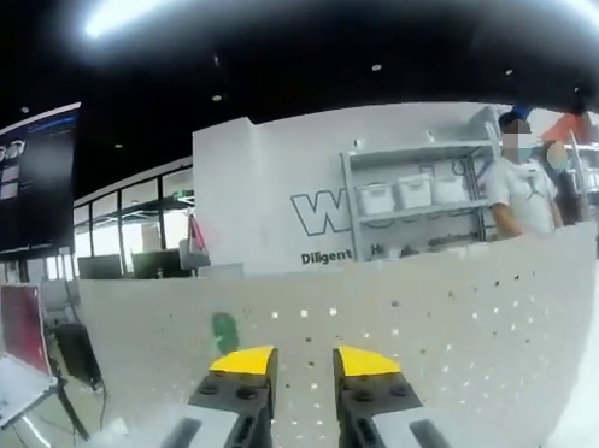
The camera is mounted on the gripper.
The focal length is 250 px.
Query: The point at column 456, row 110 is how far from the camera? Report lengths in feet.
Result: 8.2
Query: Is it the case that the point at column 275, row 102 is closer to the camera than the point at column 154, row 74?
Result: no
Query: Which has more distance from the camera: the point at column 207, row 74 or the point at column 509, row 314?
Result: point at column 207, row 74
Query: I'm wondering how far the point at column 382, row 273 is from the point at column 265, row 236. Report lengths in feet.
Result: 8.5
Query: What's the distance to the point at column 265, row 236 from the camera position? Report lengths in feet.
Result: 9.0
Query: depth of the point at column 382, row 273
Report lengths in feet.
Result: 0.6
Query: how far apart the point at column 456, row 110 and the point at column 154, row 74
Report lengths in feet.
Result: 10.9
